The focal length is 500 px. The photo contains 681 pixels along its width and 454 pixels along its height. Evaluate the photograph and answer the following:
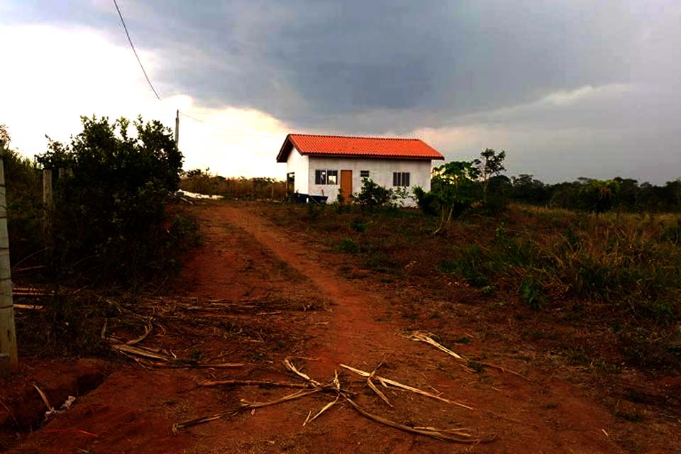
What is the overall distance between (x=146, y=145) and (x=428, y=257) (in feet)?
20.8

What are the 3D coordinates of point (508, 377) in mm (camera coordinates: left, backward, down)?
(-1452, -4348, 1305)

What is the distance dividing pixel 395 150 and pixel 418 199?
6.56 m

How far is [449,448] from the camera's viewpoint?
9.90 ft

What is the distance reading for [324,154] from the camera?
2419 centimetres

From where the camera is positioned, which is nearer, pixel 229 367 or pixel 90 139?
pixel 229 367

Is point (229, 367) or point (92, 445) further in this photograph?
point (229, 367)

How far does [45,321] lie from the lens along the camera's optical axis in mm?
4152

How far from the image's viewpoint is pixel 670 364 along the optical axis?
15.0 ft

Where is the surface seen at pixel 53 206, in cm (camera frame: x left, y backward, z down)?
(430, -752, -31)

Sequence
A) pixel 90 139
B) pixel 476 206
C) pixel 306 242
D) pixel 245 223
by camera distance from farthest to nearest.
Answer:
pixel 476 206 > pixel 245 223 > pixel 306 242 > pixel 90 139

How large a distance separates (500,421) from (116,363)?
2.93m

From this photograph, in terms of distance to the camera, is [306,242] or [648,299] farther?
[306,242]

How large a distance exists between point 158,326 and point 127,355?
0.84 meters

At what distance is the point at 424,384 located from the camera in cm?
409

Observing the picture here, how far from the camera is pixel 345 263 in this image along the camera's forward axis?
9.74 m

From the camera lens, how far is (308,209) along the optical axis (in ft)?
50.5

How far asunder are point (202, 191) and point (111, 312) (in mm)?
23995

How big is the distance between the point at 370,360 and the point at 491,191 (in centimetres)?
1887

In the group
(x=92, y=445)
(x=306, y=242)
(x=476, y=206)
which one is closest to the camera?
(x=92, y=445)

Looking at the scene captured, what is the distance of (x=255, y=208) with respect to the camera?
19125 millimetres

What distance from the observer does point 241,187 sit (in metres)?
29.4

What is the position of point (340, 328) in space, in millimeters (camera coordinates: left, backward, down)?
(-4, -5629, 1141)
